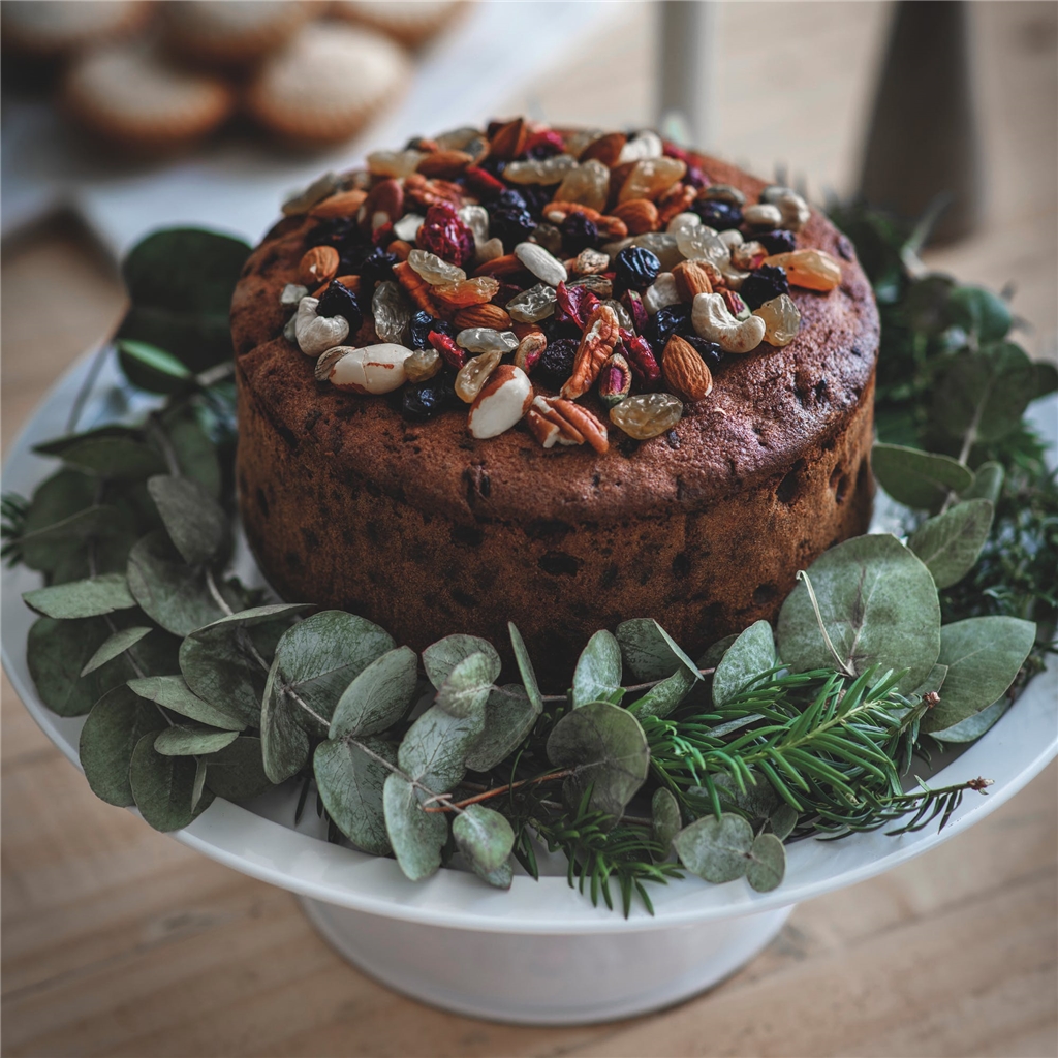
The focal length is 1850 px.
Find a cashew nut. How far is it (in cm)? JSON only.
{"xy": [724, 324], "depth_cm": 56.3}
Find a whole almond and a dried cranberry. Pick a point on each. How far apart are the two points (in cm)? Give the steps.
Whole almond: pixel (686, 370), depth ≈ 55.4 cm
Dried cranberry: pixel (446, 235), depth ≈ 58.3 cm
Difference across the image ≈ 8.6 cm
Depth difference = 58.3 - 55.4 = 2.9 cm
Distance = √(difference across the image² + depth difference²) = √(8.6² + 2.9²) = 9.1 cm
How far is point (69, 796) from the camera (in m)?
0.72
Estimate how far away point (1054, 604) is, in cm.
59.8
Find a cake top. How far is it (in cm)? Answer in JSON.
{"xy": [556, 319], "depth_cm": 56.8}
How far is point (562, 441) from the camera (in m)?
0.55
